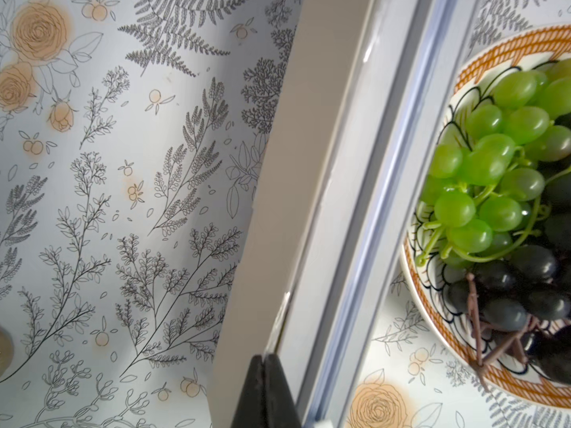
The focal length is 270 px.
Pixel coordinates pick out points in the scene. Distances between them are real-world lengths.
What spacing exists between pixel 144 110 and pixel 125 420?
0.199 metres

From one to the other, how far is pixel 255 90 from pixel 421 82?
0.380ft

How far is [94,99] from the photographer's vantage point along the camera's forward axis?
0.569ft

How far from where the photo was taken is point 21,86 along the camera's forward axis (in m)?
0.168

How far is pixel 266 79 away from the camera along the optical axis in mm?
186

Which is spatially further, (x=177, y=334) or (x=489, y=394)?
(x=489, y=394)

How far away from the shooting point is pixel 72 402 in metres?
0.168

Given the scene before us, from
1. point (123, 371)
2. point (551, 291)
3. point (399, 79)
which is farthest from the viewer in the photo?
point (123, 371)

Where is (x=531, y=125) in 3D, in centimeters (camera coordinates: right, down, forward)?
(13.3, -4.5, 15.9)

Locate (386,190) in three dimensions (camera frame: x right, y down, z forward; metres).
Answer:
(0.037, -0.008, 0.104)

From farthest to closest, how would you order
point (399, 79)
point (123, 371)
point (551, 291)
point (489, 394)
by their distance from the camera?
point (489, 394)
point (123, 371)
point (551, 291)
point (399, 79)

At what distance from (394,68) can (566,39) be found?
0.151m

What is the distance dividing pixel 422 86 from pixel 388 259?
0.200 feet

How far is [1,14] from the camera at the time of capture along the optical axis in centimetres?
16.8

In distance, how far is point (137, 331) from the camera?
0.174 meters

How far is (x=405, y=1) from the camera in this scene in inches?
3.64

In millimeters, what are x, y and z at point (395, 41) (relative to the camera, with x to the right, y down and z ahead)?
(37, -55, 94)

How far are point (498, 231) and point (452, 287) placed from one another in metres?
0.040

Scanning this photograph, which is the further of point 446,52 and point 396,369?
point 396,369

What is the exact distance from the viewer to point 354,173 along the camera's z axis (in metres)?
0.100

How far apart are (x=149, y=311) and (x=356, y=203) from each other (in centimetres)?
15.5

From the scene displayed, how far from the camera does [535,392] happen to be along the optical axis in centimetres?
16.1

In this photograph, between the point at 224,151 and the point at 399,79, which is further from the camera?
the point at 224,151
